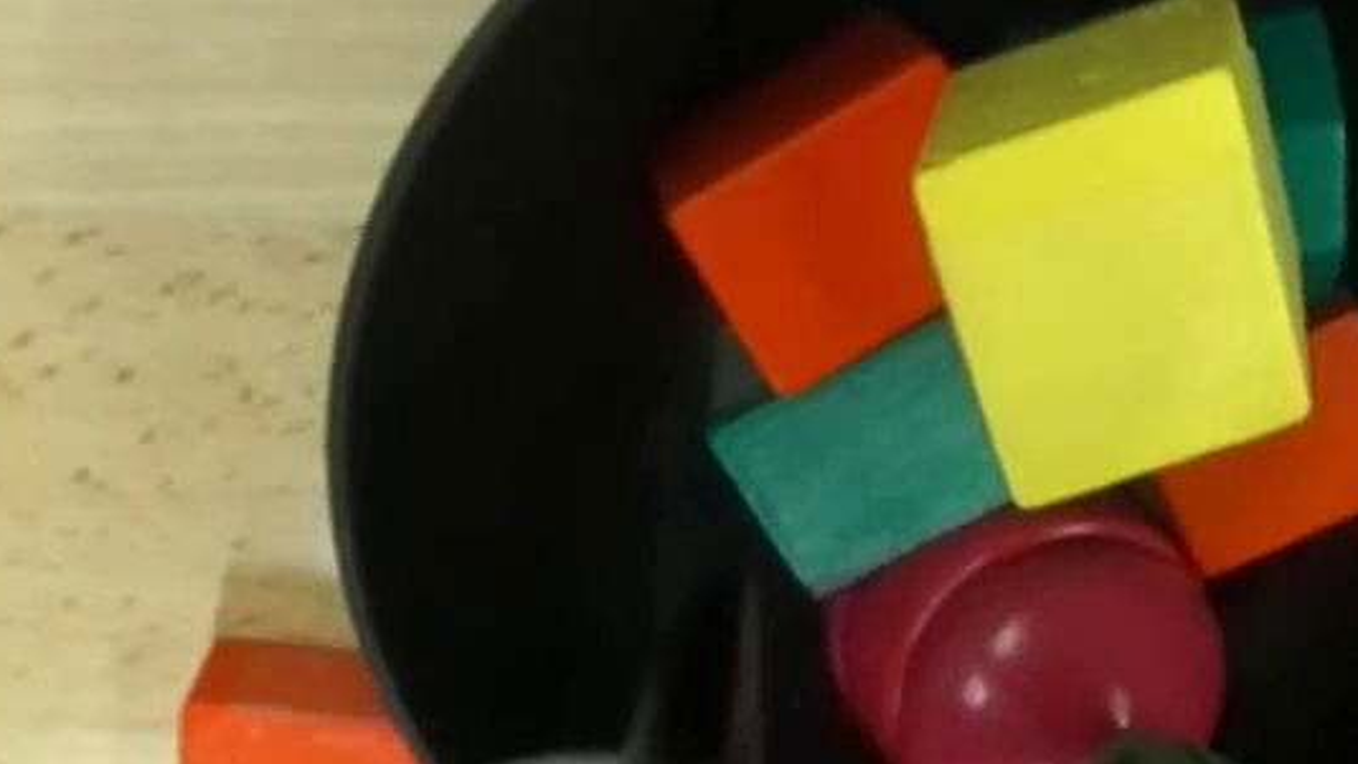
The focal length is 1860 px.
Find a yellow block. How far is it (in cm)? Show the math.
Location: (1097, 189)
Edges: (948, 303), (1283, 193)
Apparent size = sqrt((1283 - 948)**2 + (303 - 193)**2) = 353 px
Real size ~ 3.7 cm
Distance from the camera = focal length * real size / apparent size = 1860 * 3.7 / 353 = 19.5 cm
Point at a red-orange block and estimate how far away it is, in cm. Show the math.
Location: (783, 184)
Edges: (766, 80), (915, 323)
Apparent size = sqrt((915 - 766)**2 + (323 - 80)**2) = 285 px
Real size ~ 3.4 cm
Distance from the camera = focal length * real size / apparent size = 1860 * 3.4 / 285 = 22.2 cm
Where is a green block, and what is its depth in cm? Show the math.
Location: (861, 463)
Edges: (826, 378), (909, 549)
Apparent size = sqrt((909 - 826)**2 + (549 - 378)**2) = 190 px
Real size ~ 2.4 cm
Distance from the camera = focal length * real size / apparent size = 1860 * 2.4 / 190 = 23.5 cm
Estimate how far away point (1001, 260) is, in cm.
19.2
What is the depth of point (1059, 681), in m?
0.236
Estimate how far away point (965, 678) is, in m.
0.235
